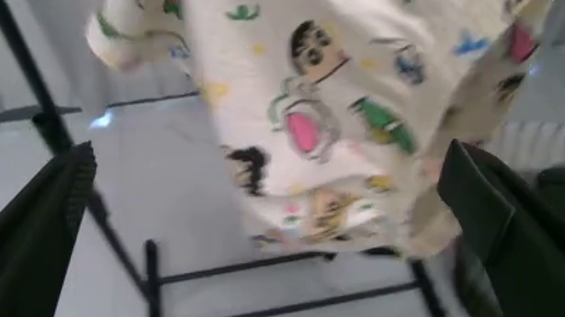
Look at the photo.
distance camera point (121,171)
1471 mm.
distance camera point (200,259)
1290 mm.
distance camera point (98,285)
1225 mm.
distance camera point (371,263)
1299 mm.
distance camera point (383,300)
1230 mm.
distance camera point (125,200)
1407 mm.
